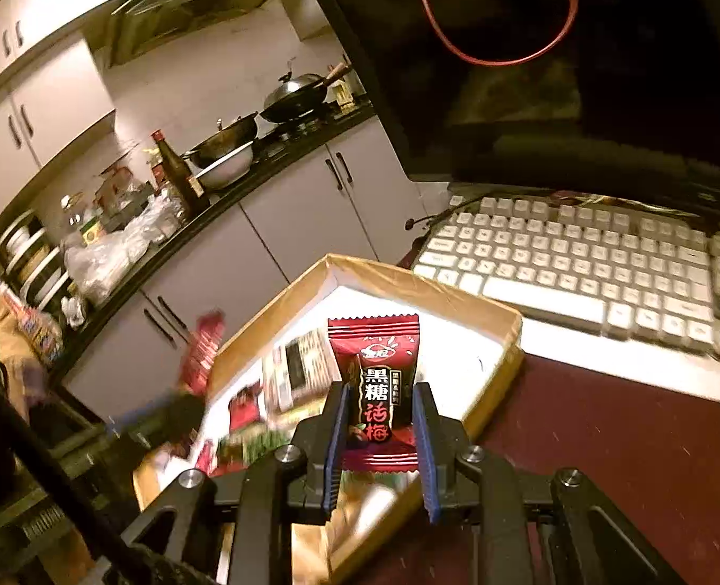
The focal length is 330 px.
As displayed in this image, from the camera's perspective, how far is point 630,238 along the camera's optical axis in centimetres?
20.8

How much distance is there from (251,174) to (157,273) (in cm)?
40.9

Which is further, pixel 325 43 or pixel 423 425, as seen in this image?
pixel 325 43

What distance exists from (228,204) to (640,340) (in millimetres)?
966

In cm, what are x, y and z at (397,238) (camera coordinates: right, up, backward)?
(16.3, 23.9, -141.3)

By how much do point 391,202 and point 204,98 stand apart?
3.188ft

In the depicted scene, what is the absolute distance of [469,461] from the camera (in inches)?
2.82

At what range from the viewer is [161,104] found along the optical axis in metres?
1.01

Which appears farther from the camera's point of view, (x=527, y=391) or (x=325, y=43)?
(x=325, y=43)

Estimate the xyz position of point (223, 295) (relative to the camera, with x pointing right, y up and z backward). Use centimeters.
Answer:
(-41.4, -0.6, -93.1)

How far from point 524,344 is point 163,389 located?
97.7 cm

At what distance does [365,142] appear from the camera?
117.7cm

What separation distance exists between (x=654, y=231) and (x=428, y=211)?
136.0 cm

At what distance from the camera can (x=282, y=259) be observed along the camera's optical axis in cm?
105.0

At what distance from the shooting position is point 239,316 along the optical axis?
38.67 inches

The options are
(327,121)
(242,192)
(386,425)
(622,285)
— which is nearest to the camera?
(386,425)

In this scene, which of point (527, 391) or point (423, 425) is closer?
point (423, 425)

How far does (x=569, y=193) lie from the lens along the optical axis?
0.896 ft

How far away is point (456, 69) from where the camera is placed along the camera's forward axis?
247 mm

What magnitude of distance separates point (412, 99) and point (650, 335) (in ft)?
1.04

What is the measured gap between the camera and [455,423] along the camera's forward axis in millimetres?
91

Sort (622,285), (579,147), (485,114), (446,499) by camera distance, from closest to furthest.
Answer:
(446,499) < (622,285) < (579,147) < (485,114)

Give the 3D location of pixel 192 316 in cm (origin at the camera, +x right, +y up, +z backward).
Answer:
(-49.4, -6.6, -87.0)
